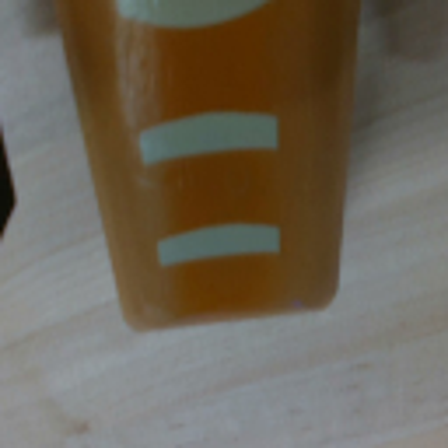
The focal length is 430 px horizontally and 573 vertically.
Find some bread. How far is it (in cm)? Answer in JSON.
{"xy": [229, 159], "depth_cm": 6.8}
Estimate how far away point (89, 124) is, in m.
0.082
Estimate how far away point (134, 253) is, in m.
0.080
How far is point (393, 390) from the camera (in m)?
0.136
